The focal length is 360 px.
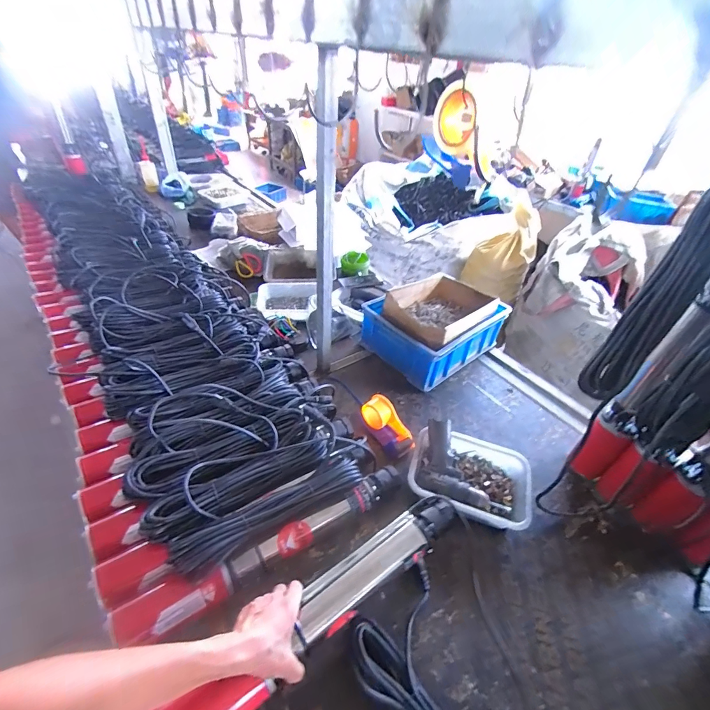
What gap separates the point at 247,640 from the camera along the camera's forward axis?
17.58 inches

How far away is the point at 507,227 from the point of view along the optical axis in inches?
90.42

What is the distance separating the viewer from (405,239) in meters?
2.561

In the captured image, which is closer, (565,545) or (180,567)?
(180,567)

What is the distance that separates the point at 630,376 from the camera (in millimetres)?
562

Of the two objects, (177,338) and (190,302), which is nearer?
(177,338)

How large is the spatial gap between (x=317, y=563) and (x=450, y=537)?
272 millimetres

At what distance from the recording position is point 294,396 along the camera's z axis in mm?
865

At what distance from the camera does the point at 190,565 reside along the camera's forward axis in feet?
1.807

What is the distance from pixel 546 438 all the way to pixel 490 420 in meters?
0.145

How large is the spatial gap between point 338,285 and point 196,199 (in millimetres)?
1407

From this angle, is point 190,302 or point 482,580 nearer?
point 482,580

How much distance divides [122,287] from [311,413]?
840mm

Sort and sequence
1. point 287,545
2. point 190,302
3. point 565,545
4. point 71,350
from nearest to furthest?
point 287,545 → point 565,545 → point 71,350 → point 190,302

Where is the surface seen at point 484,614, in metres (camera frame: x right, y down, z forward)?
(0.230, 0.462, 0.644)

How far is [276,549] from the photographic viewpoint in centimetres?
64.7

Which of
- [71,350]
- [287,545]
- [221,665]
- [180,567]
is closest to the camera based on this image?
[221,665]

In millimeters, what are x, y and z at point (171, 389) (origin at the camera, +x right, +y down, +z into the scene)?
(-431, 80, 850)

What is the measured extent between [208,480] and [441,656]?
498 millimetres

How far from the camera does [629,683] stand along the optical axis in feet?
1.905

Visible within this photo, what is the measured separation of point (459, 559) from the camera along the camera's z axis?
710 mm

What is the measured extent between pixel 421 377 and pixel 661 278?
602mm

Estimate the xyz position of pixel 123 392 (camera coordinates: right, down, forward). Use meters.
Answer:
(-0.511, 0.082, 0.798)
